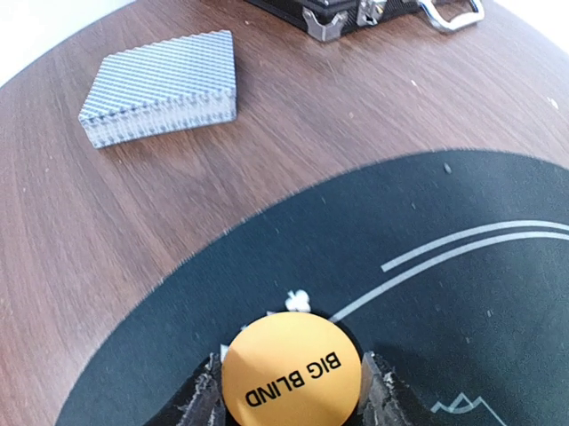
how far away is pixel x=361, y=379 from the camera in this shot Approx. 8.9 centimetres
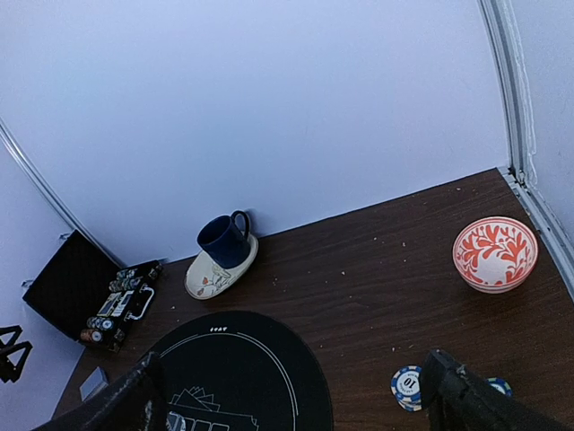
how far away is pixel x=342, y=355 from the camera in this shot Approx. 38.3 centimetres
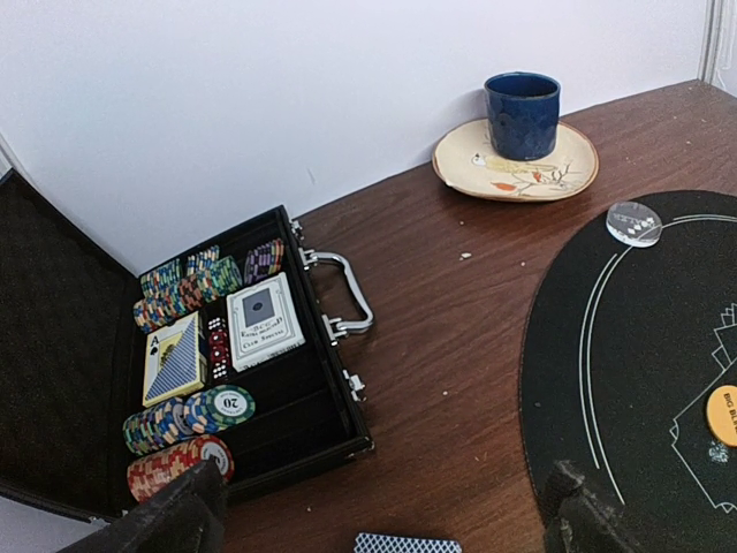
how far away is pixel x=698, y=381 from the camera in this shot Approx. 22.1 centimetres
